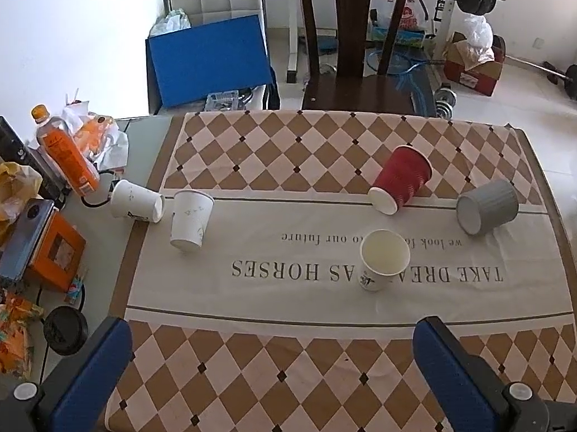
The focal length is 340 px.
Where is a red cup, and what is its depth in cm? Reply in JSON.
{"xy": [405, 171], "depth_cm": 56.3}
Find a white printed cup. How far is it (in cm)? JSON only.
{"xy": [384, 249], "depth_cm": 47.6}
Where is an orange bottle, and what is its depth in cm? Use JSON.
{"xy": [52, 133], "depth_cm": 52.7}
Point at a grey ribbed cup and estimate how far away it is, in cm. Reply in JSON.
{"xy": [489, 206], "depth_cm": 50.8}
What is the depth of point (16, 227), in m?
0.489
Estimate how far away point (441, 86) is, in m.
1.903
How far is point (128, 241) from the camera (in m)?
0.611
